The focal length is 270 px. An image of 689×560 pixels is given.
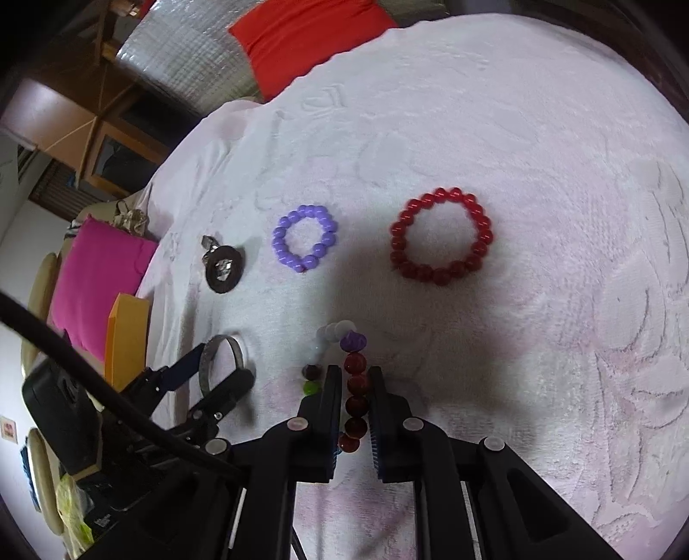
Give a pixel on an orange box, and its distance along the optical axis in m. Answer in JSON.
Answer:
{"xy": [127, 340], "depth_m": 0.315}

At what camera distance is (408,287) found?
13.7cm

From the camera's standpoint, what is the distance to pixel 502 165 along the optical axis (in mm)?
126

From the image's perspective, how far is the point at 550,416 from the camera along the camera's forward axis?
8.1 centimetres

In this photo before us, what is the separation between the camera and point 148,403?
0.509 feet

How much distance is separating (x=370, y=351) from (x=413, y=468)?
0.246 ft

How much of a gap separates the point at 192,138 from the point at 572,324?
781 millimetres

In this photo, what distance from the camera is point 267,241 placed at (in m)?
0.21

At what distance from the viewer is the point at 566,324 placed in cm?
9.0

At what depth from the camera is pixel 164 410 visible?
26.1 cm

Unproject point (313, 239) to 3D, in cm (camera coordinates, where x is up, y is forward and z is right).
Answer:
(4.5, 18.2, -2.5)

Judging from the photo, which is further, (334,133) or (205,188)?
(205,188)

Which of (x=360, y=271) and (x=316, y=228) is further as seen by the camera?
(x=316, y=228)

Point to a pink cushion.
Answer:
(99, 276)

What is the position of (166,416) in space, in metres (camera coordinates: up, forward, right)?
(-0.144, 0.254, -0.232)

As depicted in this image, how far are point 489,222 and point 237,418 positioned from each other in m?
0.21

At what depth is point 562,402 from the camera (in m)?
0.08

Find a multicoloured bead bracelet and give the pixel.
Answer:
(354, 343)

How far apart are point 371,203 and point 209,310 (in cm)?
18.6

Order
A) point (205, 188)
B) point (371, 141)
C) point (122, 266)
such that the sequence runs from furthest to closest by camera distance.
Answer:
point (122, 266), point (205, 188), point (371, 141)
